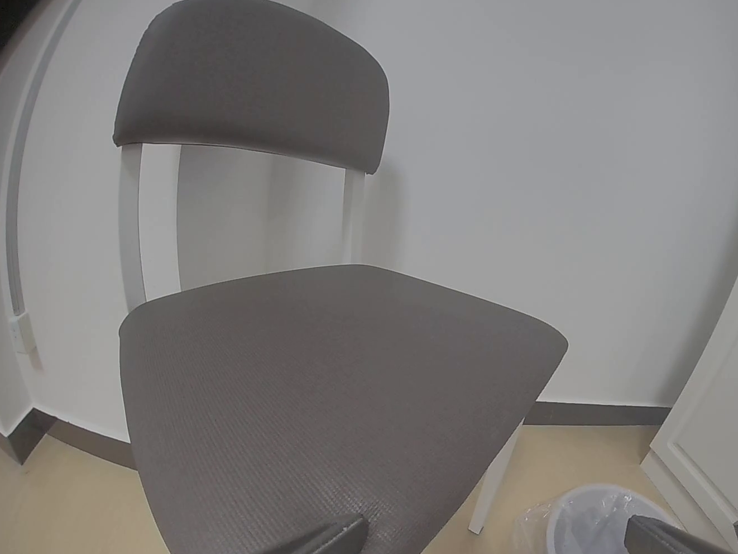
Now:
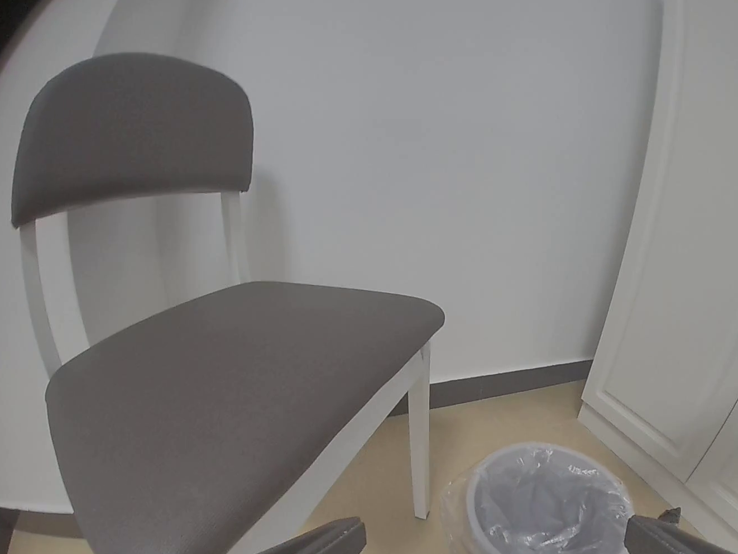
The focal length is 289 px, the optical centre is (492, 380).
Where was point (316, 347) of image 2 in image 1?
[465, 358]
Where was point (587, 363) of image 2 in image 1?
[662, 411]
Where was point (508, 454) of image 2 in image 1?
[589, 493]
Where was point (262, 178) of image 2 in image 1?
[386, 165]
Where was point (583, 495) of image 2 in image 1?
hidden
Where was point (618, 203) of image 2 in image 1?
[721, 254]
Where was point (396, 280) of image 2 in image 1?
[497, 292]
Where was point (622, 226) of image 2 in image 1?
[721, 278]
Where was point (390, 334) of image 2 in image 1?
[534, 359]
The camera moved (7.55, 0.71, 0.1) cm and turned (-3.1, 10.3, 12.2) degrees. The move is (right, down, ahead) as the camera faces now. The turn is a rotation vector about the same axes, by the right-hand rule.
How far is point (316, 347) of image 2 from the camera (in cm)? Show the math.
Match in image 1: (465, 358)
Lens distortion: too large to triangulate
Estimated depth ≈ 20.4 cm
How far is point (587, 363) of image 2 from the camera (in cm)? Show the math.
Match in image 1: (662, 411)
Lens distortion: too large to triangulate
Estimated depth ≈ 114.1 cm
